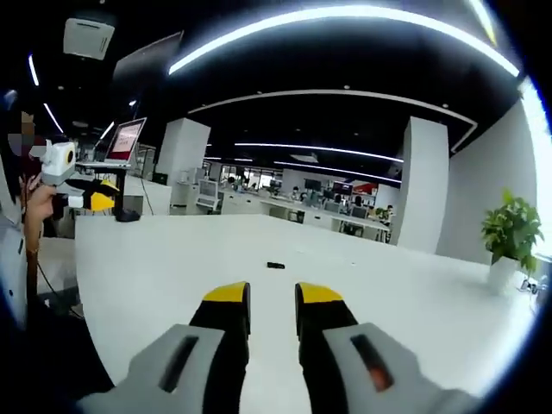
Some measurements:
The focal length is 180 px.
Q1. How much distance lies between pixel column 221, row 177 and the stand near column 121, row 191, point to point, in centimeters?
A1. roughly 506.5 centimeters

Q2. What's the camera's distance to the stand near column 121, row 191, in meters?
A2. Roughly 0.751 meters from the viewpoint.

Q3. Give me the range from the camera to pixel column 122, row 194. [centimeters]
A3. I'd say 76.0 centimeters.

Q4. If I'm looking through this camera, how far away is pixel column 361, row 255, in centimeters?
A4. Maybe 63.6 centimeters.

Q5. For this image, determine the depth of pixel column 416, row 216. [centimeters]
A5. 218.9 centimeters or so.

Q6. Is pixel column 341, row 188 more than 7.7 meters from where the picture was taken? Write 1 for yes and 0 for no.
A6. 0

